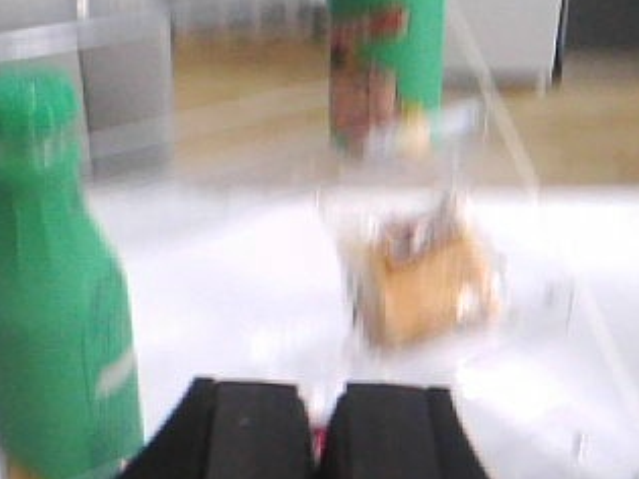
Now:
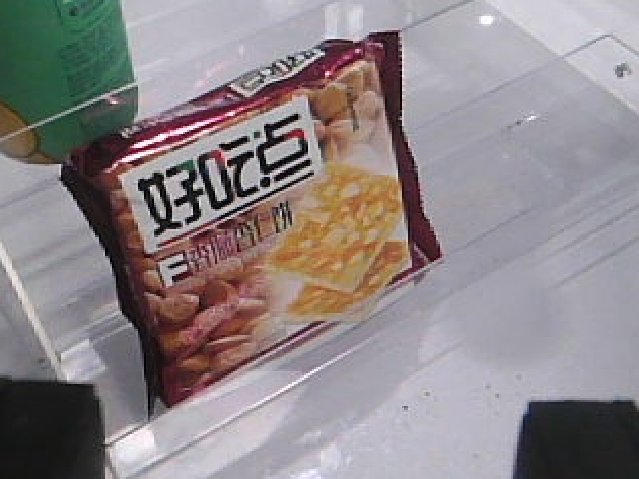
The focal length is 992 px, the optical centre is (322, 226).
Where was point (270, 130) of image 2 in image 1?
out of view
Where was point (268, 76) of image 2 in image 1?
hidden
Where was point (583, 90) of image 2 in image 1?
[543, 465]
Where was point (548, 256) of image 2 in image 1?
out of view
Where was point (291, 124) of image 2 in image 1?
out of view
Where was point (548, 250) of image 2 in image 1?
out of view
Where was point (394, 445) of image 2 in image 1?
out of view
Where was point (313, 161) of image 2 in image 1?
out of view
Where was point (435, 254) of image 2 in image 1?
out of view
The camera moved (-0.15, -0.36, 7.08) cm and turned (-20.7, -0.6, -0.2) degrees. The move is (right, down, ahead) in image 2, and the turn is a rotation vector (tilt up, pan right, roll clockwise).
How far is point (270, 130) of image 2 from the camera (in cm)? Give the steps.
Match in image 1: out of view, so can't triangulate
Depth by eye ≈ 37.7 cm
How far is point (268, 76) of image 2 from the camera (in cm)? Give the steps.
Match in image 1: hidden, so can't triangulate
Depth by eye ≈ 38.7 cm
